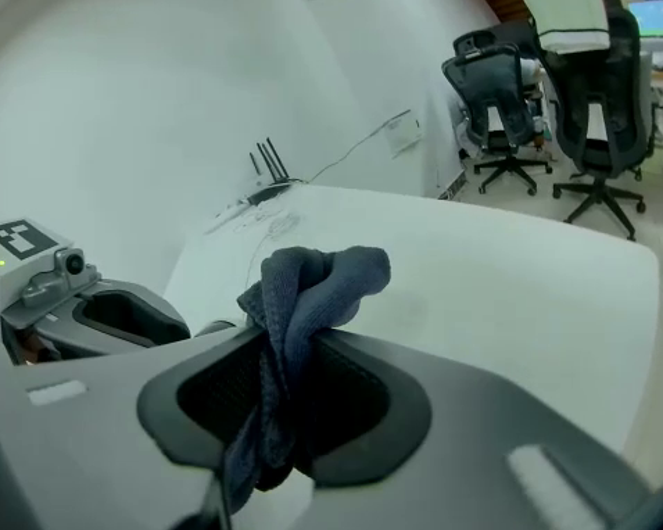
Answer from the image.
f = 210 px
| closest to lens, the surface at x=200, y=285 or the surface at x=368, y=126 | The surface at x=200, y=285 |
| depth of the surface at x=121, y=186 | 617 millimeters |
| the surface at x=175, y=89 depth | 576 millimeters |
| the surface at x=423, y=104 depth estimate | 1111 millimeters |
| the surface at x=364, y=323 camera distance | 229 millimeters |
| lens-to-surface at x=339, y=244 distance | 361 millimeters |
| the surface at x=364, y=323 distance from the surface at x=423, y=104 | 1521 millimeters |
